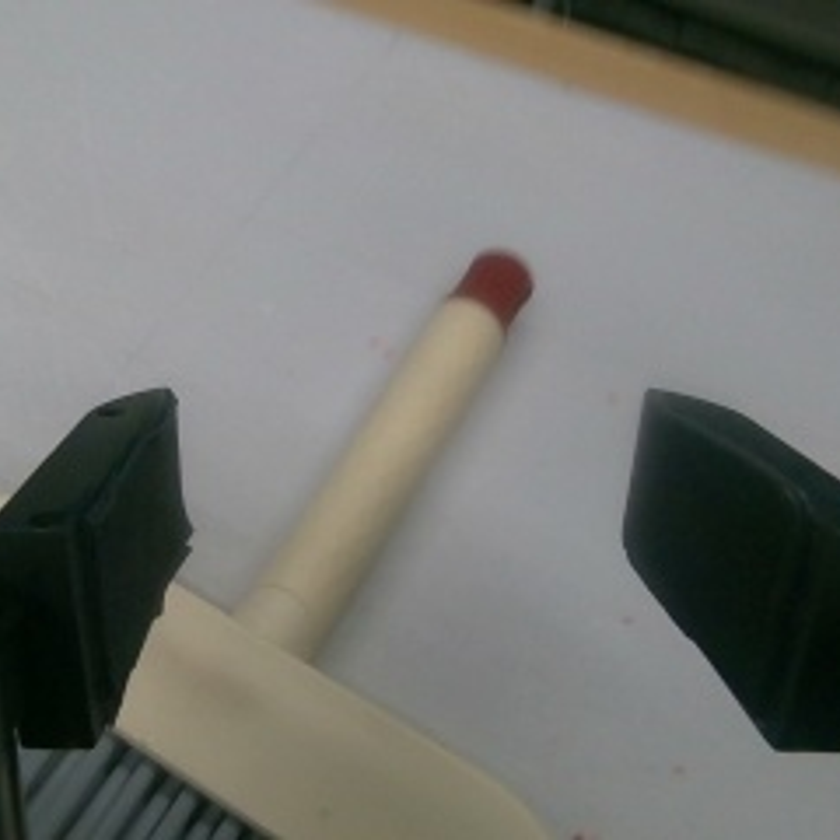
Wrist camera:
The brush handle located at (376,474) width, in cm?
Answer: 2.4 cm
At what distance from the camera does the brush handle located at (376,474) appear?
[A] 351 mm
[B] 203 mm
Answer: B
